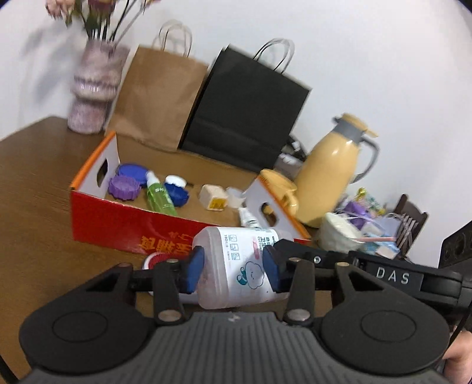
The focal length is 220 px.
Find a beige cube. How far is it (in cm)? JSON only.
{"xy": [214, 198], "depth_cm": 39.8}
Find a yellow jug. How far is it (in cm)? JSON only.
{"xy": [330, 171], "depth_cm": 50.6}
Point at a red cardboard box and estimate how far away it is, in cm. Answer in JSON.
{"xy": [118, 224], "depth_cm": 20.9}
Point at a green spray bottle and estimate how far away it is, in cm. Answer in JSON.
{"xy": [159, 195], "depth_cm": 31.3}
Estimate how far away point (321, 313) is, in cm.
27.7
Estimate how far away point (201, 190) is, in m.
0.420
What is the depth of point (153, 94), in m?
0.484
